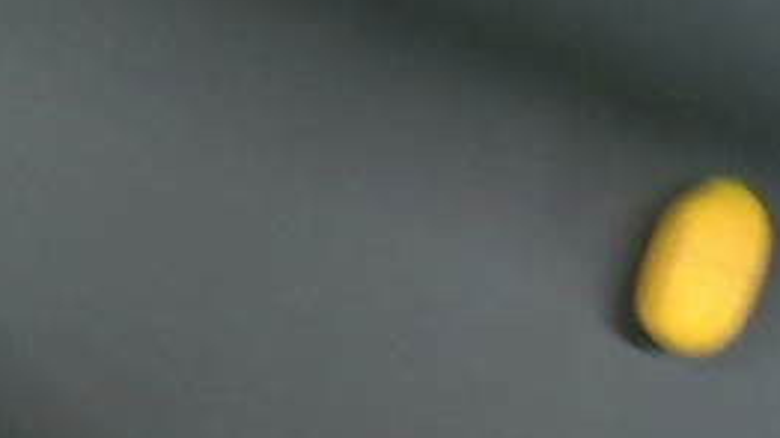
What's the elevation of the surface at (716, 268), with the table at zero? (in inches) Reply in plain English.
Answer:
Its height is 1.8 in.
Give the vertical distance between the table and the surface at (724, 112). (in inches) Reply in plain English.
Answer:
Its height is 0.0 in.
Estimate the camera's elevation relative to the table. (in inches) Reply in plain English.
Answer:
It's 23.3 in up.
